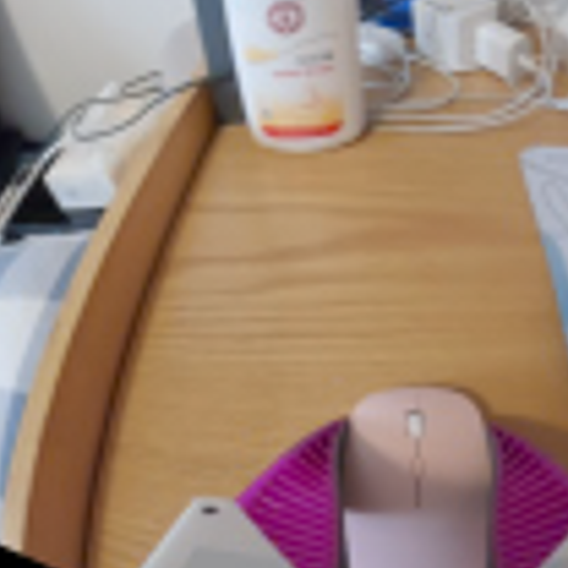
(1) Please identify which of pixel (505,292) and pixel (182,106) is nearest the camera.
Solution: pixel (505,292)
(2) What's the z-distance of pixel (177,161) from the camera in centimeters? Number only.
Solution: 33.0
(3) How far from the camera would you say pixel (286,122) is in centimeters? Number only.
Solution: 31.8
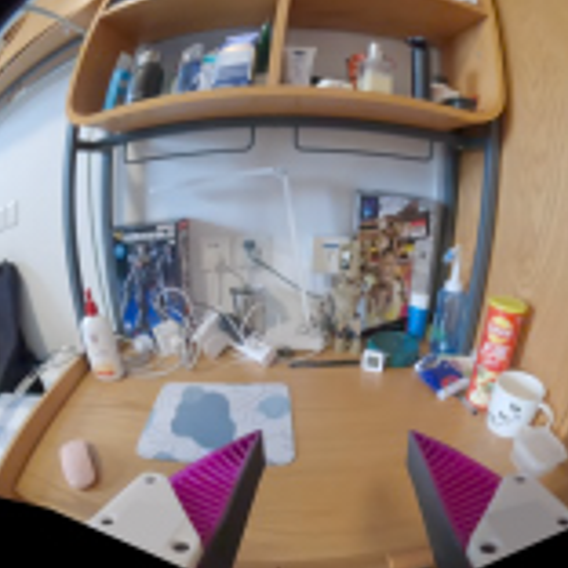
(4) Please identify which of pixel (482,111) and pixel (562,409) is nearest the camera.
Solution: pixel (562,409)
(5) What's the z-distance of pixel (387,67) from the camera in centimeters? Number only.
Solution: 42.3
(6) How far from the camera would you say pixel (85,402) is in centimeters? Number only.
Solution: 54.1
